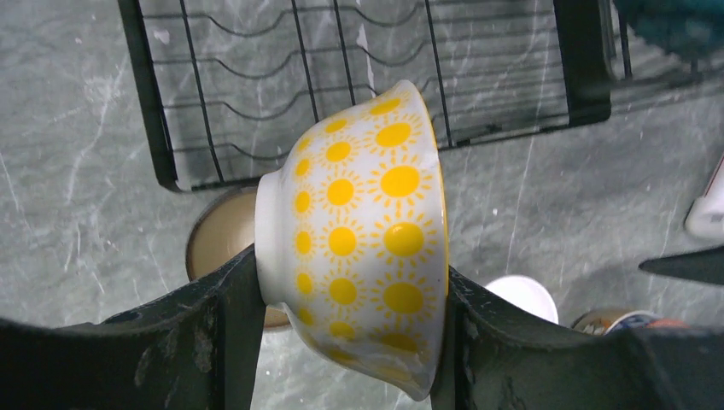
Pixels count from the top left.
Input: In this picture, how far from the camera is the surface at (531, 224)?
Output: 16.4 inches
Input: Quick check: how far is the surface at (531, 224) from the surface at (604, 207)?
Output: 4.2 inches
Input: Is the surface at (563, 108) nearer the camera than the surface at (316, 339), or is it the reverse?
Output: the surface at (316, 339)
Input: Let me check the distance from the surface at (563, 108) to the surface at (480, 43).
Output: 4.9 inches
Input: Quick check: how far is the surface at (316, 339) from the surface at (172, 198)?
Output: 10.3 inches
Input: Ranking the surface at (172, 198) and the surface at (604, 207) by distance from the camera, which comes out farther?
Output: the surface at (604, 207)
Input: In this picture, how far from the camera is the surface at (136, 137)?
Output: 12.2 inches
